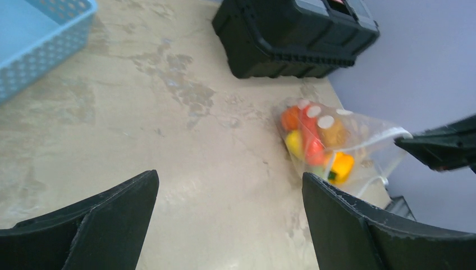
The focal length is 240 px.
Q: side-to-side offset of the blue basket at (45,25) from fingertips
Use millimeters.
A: left: 296
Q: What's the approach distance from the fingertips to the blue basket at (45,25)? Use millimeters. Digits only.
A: 294
